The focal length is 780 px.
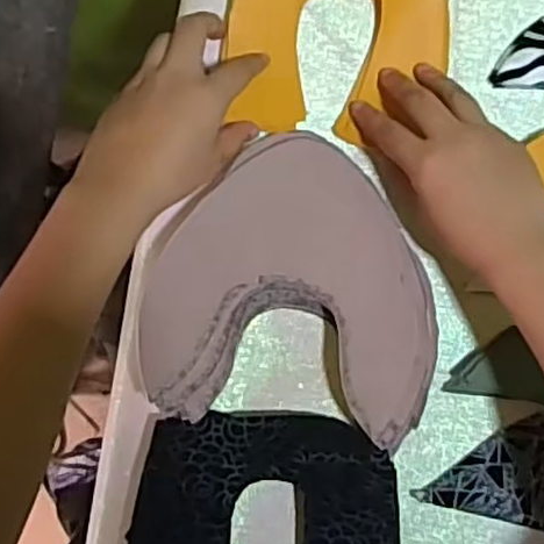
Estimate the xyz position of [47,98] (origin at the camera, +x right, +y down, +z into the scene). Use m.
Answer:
(-0.152, -0.117, 0.533)

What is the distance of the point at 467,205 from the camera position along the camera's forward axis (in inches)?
16.88

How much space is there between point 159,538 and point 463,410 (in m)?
0.203

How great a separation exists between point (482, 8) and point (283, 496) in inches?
13.28

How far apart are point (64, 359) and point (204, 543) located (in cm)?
16.5

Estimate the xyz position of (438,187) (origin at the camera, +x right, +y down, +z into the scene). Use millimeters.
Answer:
(93, -47, 435)

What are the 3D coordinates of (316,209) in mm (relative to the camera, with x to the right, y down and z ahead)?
(27, -38, 479)

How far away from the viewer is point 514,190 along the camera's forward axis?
42.8 cm

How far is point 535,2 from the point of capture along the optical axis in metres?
0.499

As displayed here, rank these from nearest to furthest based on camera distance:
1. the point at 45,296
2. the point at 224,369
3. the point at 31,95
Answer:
the point at 45,296 < the point at 224,369 < the point at 31,95

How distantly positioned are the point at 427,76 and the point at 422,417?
21.6cm

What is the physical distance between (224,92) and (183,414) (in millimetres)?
190

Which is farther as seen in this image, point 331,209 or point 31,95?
point 31,95

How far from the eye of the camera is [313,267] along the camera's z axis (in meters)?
0.477

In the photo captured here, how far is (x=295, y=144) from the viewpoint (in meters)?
0.483

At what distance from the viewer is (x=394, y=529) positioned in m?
0.472

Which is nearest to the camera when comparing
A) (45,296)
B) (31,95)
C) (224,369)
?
(45,296)

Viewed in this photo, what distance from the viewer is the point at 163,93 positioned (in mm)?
425

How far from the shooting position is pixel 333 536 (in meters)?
0.472

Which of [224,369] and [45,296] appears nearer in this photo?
[45,296]

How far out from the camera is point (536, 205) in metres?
0.434

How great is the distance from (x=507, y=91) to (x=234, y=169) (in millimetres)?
182

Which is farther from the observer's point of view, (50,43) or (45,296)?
(50,43)
